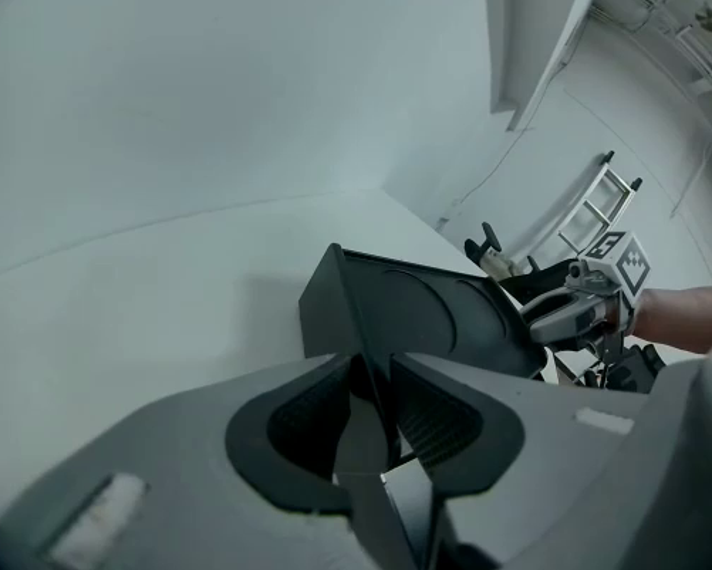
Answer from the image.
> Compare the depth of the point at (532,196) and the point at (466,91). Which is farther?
The point at (532,196).
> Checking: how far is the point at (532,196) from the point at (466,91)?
1468 mm.
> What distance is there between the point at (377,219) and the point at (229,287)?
306 mm.
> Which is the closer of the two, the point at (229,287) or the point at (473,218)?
The point at (229,287).
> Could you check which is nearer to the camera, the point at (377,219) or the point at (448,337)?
The point at (448,337).
